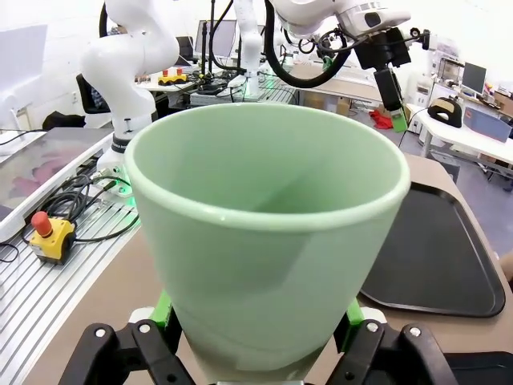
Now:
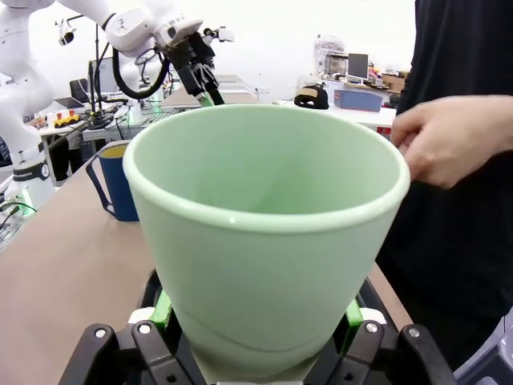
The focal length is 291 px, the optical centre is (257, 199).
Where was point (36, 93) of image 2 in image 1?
[156, 50]
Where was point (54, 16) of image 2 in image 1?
out of view
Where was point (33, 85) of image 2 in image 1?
[152, 40]
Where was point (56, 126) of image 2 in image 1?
[160, 83]
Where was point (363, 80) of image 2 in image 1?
[476, 94]
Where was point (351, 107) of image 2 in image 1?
[480, 131]
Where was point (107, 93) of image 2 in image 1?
[217, 56]
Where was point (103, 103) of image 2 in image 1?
[214, 66]
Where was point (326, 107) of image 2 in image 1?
[459, 125]
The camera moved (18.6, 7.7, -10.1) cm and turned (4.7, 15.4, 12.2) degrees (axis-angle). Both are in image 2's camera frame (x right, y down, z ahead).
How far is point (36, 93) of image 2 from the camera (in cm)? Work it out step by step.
In image 1: (156, 50)
Lens distortion: too large to triangulate
Estimated depth ≈ 60.9 cm
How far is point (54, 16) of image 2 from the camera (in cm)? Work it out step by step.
In image 1: out of view, so can't triangulate
Estimated depth ≈ 287.0 cm
